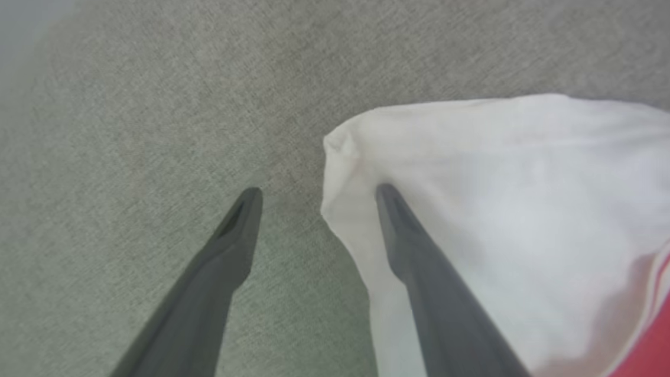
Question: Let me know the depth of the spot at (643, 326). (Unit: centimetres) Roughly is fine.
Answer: 10

